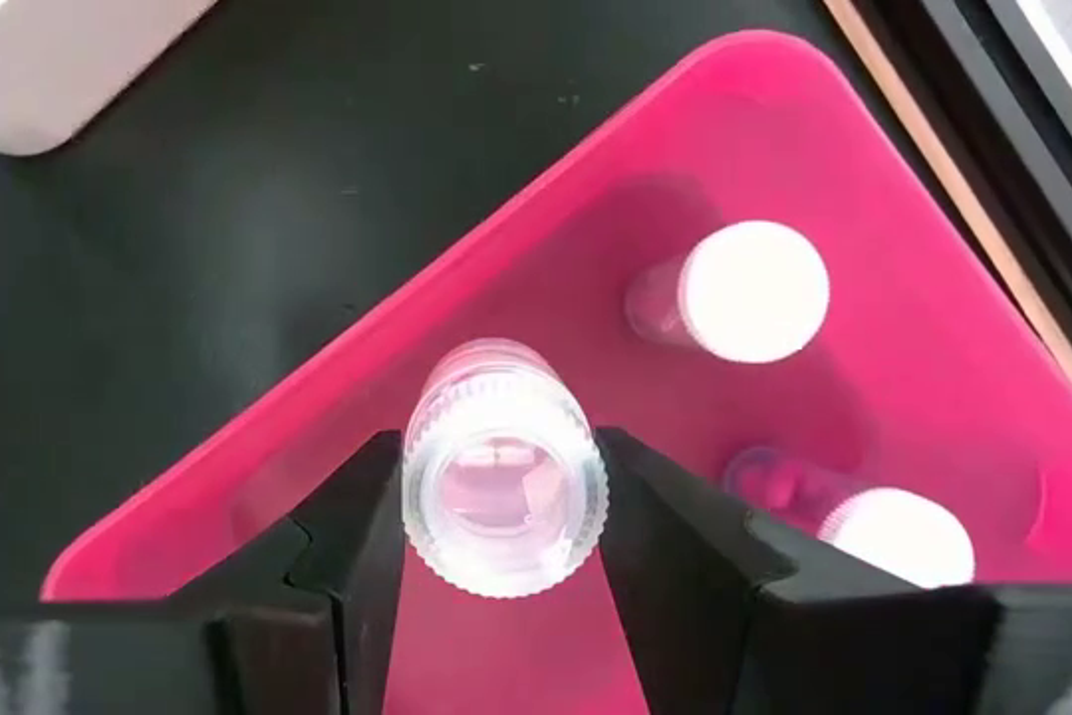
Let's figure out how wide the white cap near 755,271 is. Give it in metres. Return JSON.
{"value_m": 0.025}
